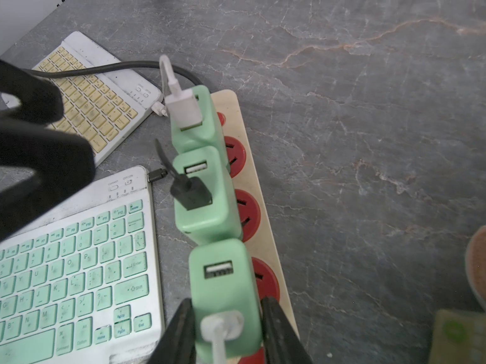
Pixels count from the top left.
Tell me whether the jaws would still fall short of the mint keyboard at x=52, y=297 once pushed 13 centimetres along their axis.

no

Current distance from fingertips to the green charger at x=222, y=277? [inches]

0.7 inches

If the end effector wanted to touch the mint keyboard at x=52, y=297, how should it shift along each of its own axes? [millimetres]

left: 149 millimetres, down: 69 millimetres, forward: 58 millimetres

